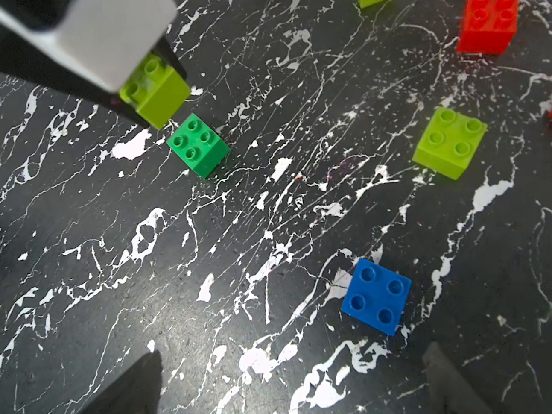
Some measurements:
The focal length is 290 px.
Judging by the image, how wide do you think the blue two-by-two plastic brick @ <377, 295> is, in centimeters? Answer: 3.2 cm
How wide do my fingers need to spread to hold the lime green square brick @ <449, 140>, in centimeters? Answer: 3.2 cm
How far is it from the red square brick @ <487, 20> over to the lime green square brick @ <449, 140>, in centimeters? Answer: 9.1 cm
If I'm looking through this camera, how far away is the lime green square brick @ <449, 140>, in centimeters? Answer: 18.0 cm
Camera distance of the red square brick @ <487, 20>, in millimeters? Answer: 198 mm
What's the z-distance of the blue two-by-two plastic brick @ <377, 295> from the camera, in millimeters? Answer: 166 mm
